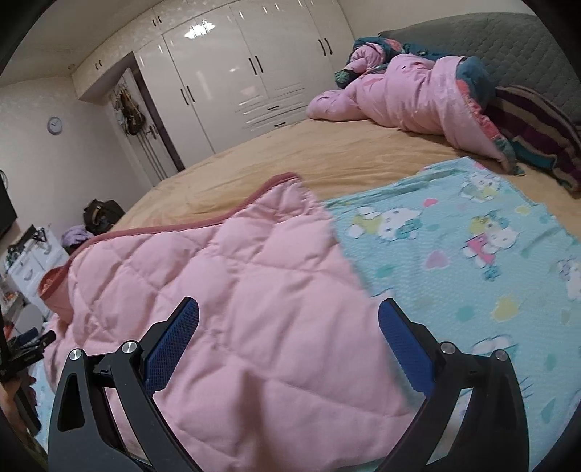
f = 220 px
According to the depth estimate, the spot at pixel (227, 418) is 95 mm from the camera.
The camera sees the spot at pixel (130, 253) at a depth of 207 mm.
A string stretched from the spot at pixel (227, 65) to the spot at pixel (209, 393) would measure 2579 mm.
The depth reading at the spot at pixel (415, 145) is 526 mm.
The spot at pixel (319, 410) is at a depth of 90 mm.
